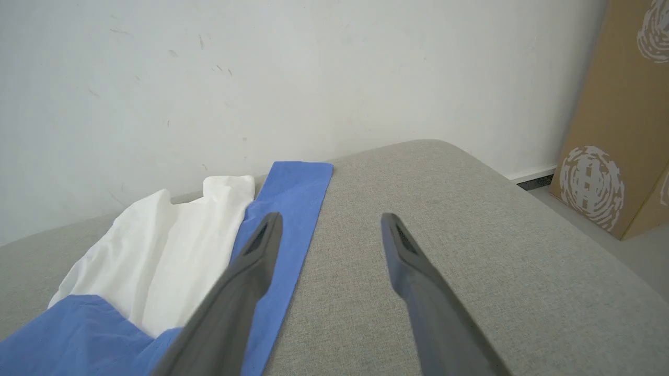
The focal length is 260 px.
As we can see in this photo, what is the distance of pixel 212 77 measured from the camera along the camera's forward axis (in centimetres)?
57.0

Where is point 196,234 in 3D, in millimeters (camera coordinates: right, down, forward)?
(-185, 65, 350)

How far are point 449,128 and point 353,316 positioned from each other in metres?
0.644

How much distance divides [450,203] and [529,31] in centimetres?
58.5

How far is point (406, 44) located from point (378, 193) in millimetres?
410

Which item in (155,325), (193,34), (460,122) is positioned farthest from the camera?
(460,122)

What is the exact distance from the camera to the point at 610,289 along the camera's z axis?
22.2 cm

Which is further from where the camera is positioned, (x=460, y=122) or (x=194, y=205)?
(x=460, y=122)

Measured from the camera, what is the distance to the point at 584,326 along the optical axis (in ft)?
0.669

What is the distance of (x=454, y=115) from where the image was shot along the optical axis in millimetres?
706

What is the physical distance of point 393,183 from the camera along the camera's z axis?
0.398 metres

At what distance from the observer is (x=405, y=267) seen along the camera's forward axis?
7.9 centimetres

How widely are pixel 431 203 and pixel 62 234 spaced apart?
2.211ft

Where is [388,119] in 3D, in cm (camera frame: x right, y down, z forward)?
(14.7, -18.0, 68.5)

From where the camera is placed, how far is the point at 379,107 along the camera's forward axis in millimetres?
663

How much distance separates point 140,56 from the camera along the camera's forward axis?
1.723 ft

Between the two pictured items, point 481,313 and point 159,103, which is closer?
point 481,313
